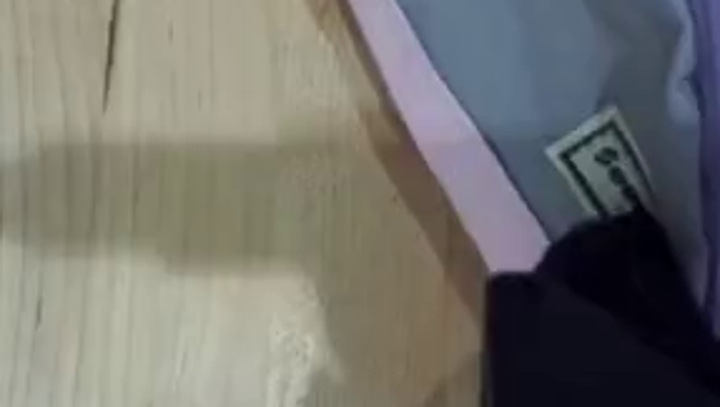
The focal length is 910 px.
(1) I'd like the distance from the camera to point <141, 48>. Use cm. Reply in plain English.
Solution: Point <141, 48> is at a depth of 24.7 centimeters.
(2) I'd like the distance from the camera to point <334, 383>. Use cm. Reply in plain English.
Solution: Point <334, 383> is at a depth of 24.3 centimeters.
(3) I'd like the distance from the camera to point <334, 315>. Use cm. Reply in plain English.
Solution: Point <334, 315> is at a depth of 24.4 centimeters.
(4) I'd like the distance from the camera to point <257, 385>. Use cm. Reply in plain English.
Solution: Point <257, 385> is at a depth of 24.2 centimeters.
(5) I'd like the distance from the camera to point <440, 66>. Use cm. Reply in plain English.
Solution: Point <440, 66> is at a depth of 21.1 centimeters.
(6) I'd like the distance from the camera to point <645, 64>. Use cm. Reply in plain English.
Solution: Point <645, 64> is at a depth of 17.8 centimeters.
